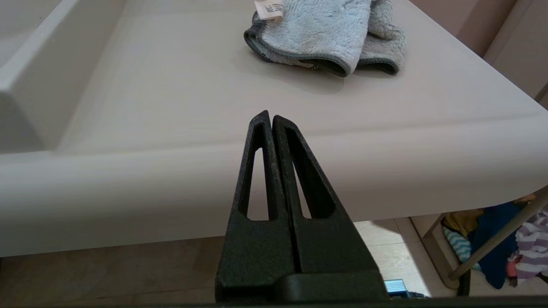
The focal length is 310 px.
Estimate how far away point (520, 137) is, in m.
0.222
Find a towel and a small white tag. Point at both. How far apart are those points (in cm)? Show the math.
Towel: at (334, 35), depth ≈ 26.0 cm
Small white tag: at (270, 6), depth ≈ 26.6 cm
Offset in the image plane ≈ 6.0 cm
Depth offset = 26.6 - 26.0 = 0.6 cm
Total distance = √(offset in the image plane² + depth offset²) = √(6.0² + 0.6²) = 6.0 cm
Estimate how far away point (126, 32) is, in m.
0.347
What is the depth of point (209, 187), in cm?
20.3
